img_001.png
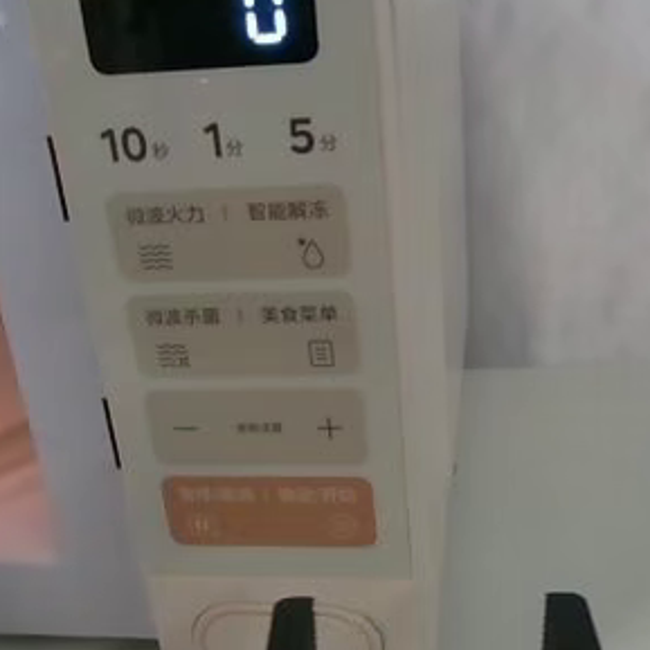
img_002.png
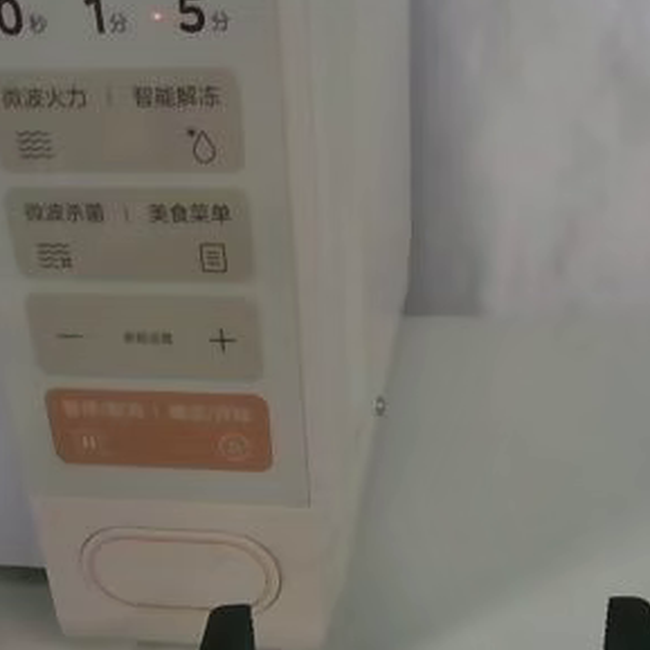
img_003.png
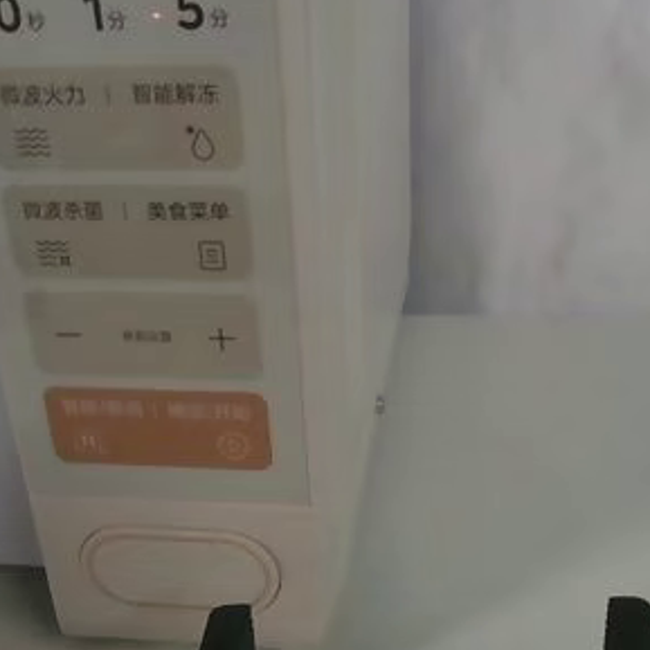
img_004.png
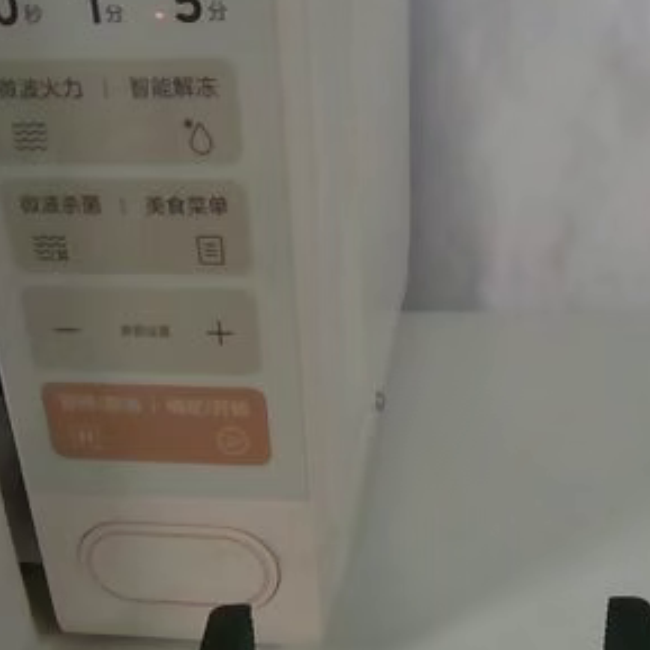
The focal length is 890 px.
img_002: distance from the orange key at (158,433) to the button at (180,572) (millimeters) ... 45
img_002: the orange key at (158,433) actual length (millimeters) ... 57
